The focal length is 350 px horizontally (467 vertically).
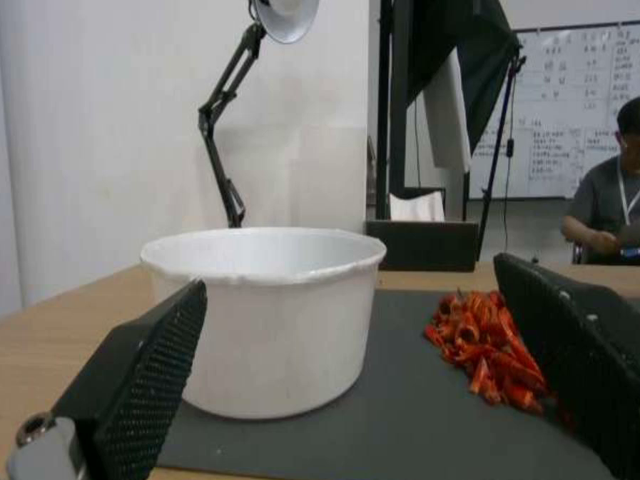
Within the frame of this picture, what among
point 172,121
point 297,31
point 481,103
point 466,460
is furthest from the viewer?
point 481,103

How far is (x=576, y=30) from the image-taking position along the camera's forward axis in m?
2.396

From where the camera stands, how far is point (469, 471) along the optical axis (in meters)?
0.211

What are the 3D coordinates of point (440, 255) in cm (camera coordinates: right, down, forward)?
(24.6, 2.4, 70.9)

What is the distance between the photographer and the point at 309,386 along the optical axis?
25.9cm

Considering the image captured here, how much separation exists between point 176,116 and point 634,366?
3.027 ft

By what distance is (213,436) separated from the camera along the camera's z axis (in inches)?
9.51

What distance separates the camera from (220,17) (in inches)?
32.17

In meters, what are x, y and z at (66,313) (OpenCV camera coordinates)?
(-0.355, 0.078, 0.477)

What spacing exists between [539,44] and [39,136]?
2.868 metres

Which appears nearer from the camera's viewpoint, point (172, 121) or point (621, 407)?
point (621, 407)

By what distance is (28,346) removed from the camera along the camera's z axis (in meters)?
0.384

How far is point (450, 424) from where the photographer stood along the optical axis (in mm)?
253

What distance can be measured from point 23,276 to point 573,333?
1.242 metres

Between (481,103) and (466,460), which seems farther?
(481,103)

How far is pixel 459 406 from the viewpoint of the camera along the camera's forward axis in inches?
10.77

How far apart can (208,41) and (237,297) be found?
0.742 metres

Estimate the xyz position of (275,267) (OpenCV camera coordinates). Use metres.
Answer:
(-0.056, 0.026, 0.433)

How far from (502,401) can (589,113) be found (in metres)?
2.892

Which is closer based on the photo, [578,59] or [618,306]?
[618,306]

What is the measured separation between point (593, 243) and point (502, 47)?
1.045 m

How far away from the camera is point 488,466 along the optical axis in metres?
0.215

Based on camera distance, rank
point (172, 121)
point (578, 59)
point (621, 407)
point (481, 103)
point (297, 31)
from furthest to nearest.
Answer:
point (578, 59)
point (481, 103)
point (172, 121)
point (297, 31)
point (621, 407)
